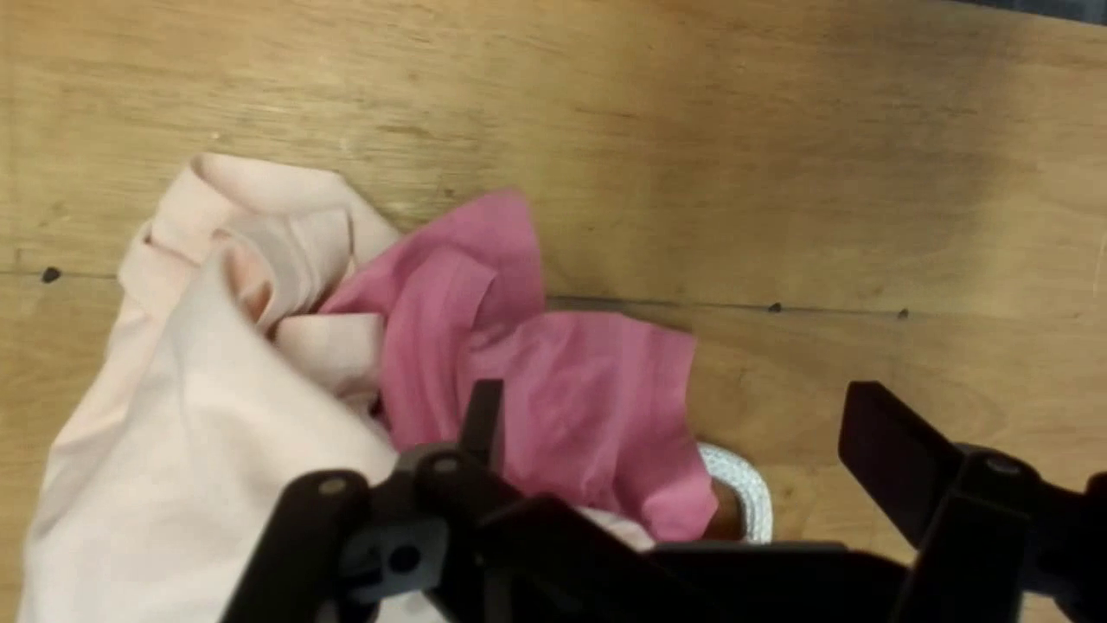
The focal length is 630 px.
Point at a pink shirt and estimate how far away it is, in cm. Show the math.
Pixel: (561, 389)
Edge pixels: (379, 257), (709, 527)
Span in the image = sqrt((709 - 379)^2 + (527 - 257)^2) = 426 px
True span: about 18.4 cm
Distance = focal length * true span / span in the image = 630 * 18.4 / 426 = 27.2 cm
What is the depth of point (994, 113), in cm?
29.7
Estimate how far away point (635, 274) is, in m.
0.274
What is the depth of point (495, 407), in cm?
14.0
